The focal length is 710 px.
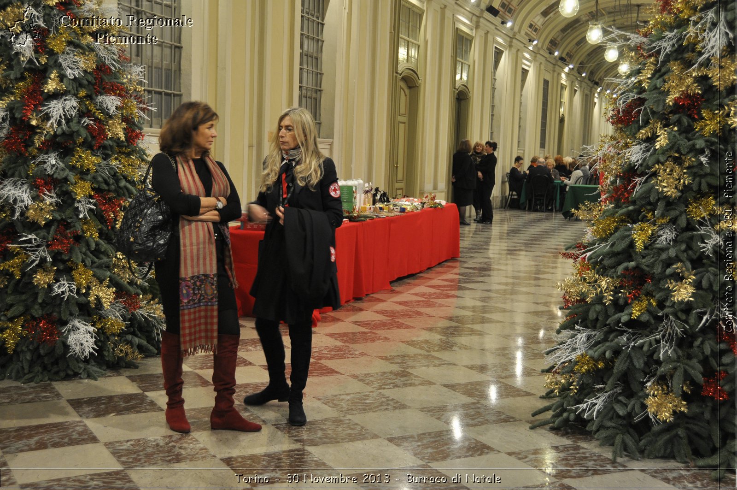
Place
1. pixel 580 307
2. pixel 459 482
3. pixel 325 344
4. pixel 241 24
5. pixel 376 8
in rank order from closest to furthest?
1. pixel 459 482
2. pixel 580 307
3. pixel 325 344
4. pixel 241 24
5. pixel 376 8

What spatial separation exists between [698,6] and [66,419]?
352 cm

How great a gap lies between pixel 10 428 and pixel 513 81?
760 inches

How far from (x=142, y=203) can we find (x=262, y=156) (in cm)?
517

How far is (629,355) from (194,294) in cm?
202

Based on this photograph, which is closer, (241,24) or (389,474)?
(389,474)

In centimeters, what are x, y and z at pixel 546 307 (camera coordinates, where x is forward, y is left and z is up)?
(685, -172, -61)

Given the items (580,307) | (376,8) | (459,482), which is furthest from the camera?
(376,8)

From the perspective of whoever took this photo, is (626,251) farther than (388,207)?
No

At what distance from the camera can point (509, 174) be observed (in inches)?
795

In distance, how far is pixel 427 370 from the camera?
15.2ft

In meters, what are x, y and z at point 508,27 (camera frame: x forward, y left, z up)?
(19.55, -3.85, 5.98)

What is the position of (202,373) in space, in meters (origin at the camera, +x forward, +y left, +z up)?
(4.36, 1.02, -0.79)

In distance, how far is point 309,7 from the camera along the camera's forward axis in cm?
968

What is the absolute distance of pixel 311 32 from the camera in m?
9.85

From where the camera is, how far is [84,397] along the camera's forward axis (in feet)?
12.7

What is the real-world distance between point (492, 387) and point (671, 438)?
126 centimetres

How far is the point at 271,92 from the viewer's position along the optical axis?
8539 mm

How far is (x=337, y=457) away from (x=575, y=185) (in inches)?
616

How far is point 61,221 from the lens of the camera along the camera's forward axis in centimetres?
414

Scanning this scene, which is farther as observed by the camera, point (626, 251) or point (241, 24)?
point (241, 24)

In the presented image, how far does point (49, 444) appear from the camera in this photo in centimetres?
320

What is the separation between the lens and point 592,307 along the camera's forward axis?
339 centimetres
